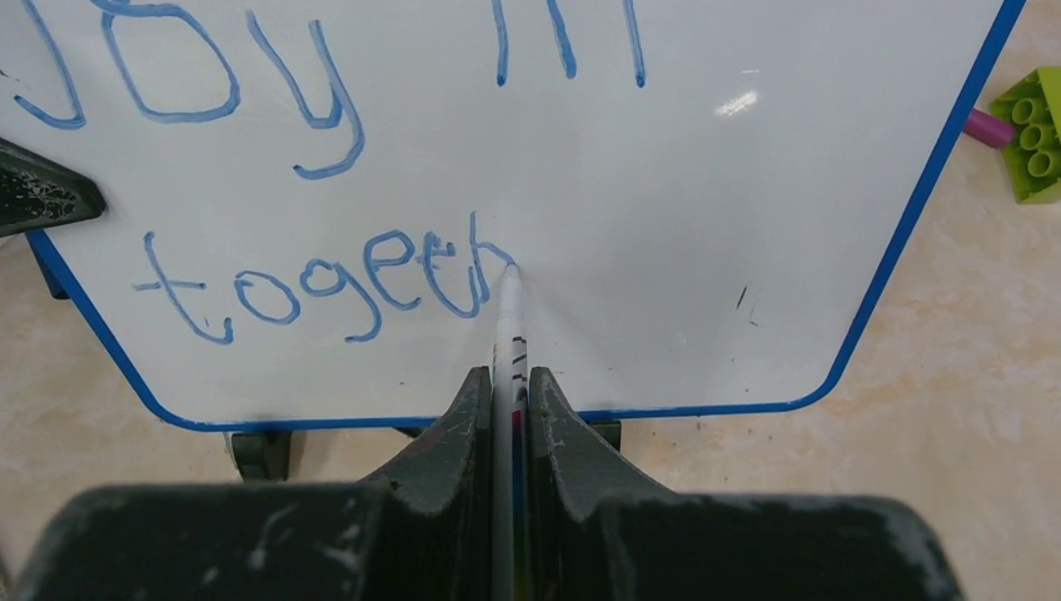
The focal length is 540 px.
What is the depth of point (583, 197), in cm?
17.7
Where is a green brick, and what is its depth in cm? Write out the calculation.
Location: (1026, 107)
Edge pixels: (1024, 78), (1024, 203)
Size in pixels = 203 - 78 = 125 px
Actual size ≈ 6.7 cm
Depth = focal length × actual size / size in pixels = 540 × 6.7 / 125 = 28.9 cm
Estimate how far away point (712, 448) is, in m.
0.261
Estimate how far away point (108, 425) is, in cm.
26.0
